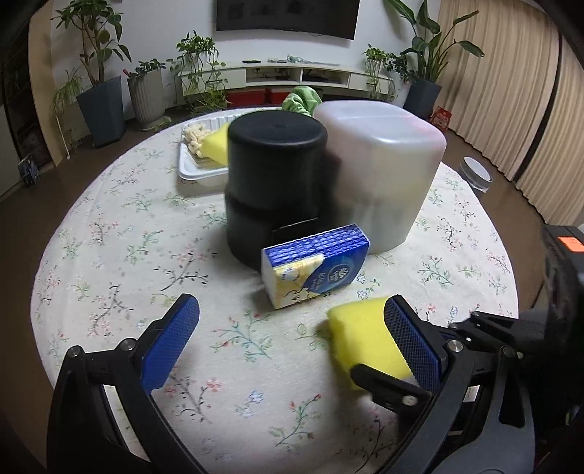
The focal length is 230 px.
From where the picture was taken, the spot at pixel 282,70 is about 165.5cm away.
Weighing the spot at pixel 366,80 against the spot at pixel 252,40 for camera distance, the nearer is the spot at pixel 252,40.
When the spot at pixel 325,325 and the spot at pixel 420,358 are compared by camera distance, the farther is the spot at pixel 325,325.
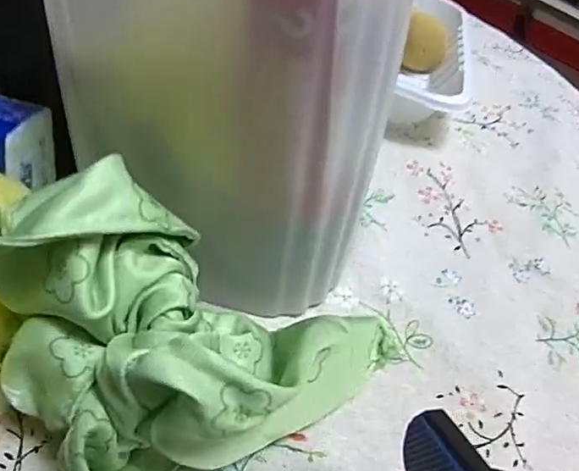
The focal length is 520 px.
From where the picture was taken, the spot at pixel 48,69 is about 16.5cm away.
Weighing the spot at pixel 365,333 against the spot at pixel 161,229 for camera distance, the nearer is the spot at pixel 161,229.
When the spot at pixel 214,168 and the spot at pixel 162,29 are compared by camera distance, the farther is the spot at pixel 214,168.
